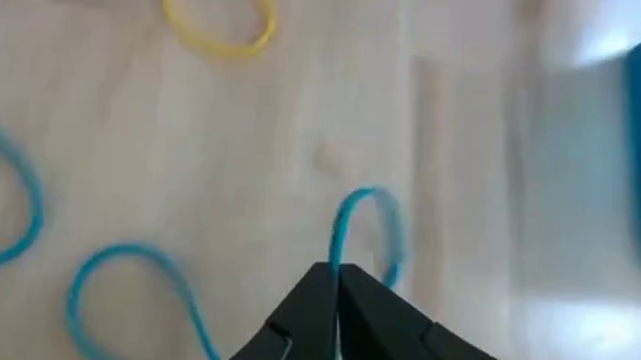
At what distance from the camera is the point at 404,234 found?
0.520 ft

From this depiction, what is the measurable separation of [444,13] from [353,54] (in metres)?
0.048

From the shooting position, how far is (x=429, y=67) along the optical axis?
7.09 inches

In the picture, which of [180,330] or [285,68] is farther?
[285,68]

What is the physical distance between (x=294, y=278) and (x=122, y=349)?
51mm

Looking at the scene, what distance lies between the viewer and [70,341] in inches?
4.50

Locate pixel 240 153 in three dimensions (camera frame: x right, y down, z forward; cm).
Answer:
(-2.4, -0.8, 14.4)

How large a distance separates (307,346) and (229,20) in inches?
4.67

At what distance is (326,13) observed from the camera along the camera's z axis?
169mm

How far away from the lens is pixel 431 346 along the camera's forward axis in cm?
6.8

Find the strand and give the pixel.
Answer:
[336,258]

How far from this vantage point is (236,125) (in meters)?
0.146

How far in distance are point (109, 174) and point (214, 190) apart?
0.029m

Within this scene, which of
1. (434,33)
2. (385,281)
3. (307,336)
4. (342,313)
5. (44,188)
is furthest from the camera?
(434,33)

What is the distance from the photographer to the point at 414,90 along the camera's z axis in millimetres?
175

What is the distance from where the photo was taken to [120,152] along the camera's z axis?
0.429 feet

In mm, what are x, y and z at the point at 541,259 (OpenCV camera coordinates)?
(83, 30, 178)

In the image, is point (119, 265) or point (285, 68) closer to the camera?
point (119, 265)
